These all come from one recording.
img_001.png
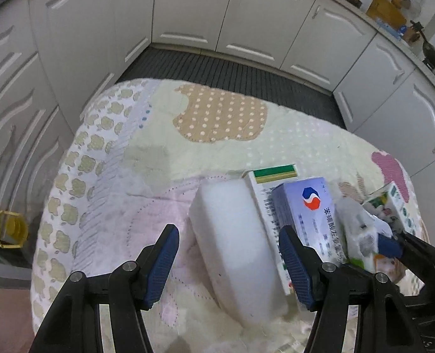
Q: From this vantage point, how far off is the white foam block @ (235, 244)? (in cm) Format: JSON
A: {"result_cm": 9.7}
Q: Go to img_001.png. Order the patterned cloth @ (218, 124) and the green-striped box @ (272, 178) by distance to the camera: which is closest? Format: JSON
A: {"result": "green-striped box"}
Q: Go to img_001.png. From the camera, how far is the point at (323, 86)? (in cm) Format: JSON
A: {"result_cm": 118.7}
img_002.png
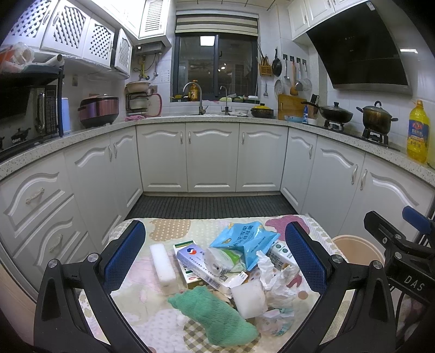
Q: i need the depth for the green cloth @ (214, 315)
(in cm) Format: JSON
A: {"result_cm": 16.2}
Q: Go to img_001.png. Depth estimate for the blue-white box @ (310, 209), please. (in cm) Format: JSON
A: {"result_cm": 12.5}
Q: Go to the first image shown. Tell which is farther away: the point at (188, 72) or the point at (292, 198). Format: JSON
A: {"result": "point at (188, 72)"}
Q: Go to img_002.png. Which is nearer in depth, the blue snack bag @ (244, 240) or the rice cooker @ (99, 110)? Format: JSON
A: {"result": "blue snack bag"}
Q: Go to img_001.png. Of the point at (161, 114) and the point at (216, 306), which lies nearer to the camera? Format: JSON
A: {"result": "point at (216, 306)"}
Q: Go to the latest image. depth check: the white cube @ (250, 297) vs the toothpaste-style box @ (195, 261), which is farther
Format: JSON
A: {"result": "toothpaste-style box"}
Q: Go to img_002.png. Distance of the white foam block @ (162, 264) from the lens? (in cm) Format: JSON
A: {"result_cm": 24.3}
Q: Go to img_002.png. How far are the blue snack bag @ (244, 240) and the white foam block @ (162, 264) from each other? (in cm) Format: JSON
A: {"result_cm": 15.0}
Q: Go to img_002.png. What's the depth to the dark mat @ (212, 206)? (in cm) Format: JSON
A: {"result_cm": 145.2}
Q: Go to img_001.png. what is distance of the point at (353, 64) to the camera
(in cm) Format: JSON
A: {"result_cm": 93.6}
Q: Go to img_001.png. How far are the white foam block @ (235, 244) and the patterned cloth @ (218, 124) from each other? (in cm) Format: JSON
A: {"result_cm": 14.4}
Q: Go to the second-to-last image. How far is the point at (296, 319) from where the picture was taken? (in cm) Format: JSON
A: {"result_cm": 12.9}
